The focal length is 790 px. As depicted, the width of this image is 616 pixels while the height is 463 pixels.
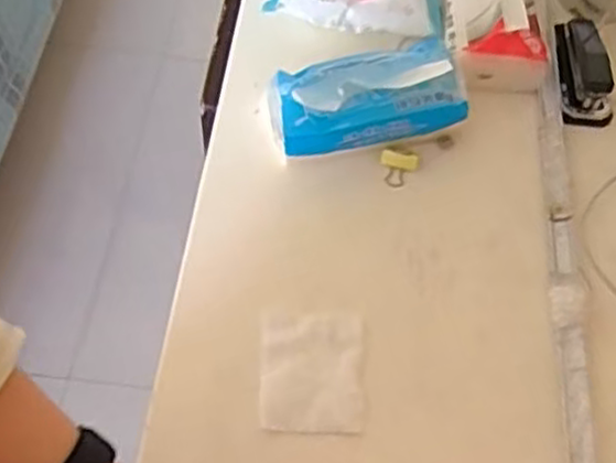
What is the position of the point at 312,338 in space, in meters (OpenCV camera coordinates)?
(0.003, 0.082, 0.609)

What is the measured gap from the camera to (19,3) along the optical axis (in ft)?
4.534

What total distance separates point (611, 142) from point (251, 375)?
391mm

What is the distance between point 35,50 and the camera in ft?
4.692

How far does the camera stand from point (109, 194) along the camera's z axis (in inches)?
69.29

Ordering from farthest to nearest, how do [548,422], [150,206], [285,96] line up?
[150,206]
[285,96]
[548,422]

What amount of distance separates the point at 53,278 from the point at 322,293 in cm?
129.5

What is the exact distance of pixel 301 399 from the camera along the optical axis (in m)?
0.586

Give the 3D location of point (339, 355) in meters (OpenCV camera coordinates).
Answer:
(0.024, 0.094, 0.604)

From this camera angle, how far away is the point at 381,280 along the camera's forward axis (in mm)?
636

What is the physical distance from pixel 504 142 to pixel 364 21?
7.15 inches

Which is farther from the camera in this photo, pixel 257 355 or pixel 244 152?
pixel 244 152

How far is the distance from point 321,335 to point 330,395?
47mm

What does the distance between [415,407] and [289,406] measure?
0.093 meters

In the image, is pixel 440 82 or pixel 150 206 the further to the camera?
pixel 150 206

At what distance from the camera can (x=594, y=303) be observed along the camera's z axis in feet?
2.029

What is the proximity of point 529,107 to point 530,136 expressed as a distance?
30mm

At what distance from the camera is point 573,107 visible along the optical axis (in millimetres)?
730

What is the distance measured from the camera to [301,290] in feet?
2.057

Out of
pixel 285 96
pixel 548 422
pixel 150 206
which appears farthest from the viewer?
pixel 150 206

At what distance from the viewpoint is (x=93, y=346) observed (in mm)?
1288

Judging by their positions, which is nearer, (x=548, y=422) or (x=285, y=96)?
(x=548, y=422)

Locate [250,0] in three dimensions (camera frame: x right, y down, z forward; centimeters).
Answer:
(-5.6, -22.6, 75.9)
